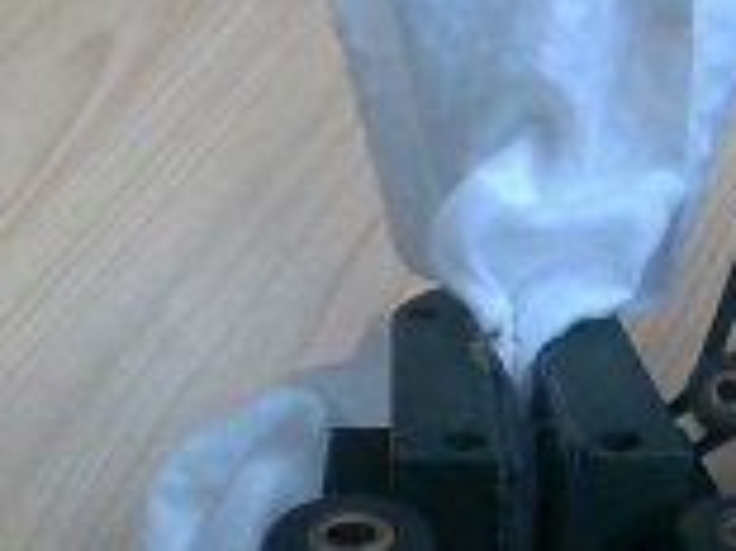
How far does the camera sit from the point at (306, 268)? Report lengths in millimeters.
The camera is 250 millimeters from the point at (306, 268).
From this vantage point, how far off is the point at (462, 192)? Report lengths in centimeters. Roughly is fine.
10 centimeters from the camera.
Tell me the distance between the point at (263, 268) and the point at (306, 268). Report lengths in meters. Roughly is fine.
My estimate is 0.01 meters.
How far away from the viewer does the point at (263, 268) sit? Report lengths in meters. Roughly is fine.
Depth: 0.25 meters.
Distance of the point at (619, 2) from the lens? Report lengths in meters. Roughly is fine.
Maybe 0.10 meters.
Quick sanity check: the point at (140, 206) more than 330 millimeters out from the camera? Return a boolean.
False
